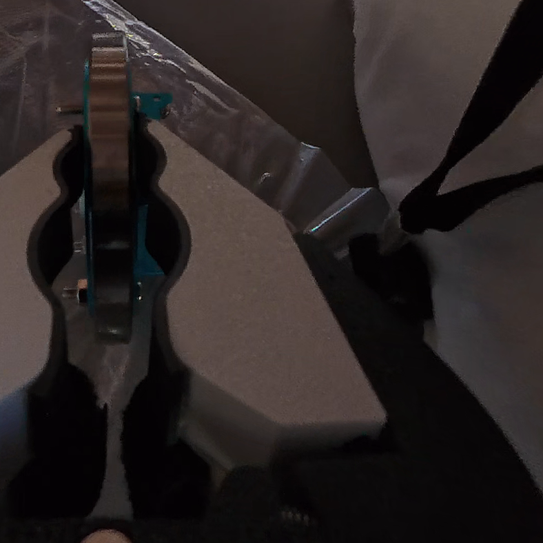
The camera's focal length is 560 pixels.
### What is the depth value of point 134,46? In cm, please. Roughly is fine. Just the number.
26

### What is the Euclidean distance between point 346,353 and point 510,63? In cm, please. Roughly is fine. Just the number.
11

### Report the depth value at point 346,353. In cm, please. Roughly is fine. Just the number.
8

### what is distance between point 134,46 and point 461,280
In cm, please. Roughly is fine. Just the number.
18

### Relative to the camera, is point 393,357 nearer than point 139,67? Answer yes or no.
Yes

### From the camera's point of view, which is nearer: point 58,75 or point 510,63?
point 510,63

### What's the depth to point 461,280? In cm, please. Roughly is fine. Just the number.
22

